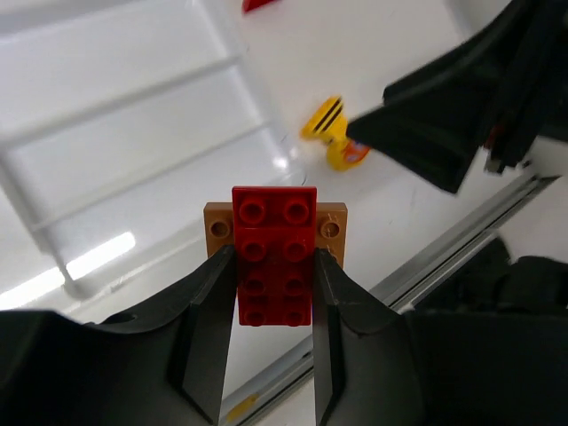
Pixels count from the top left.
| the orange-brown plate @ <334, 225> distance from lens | 15 centimetres |
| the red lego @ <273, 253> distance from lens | 14 centimetres |
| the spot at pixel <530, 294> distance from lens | 38 centimetres |
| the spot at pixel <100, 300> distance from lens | 34 centimetres |
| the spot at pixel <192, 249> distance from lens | 38 centimetres |
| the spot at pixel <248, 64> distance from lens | 42 centimetres |
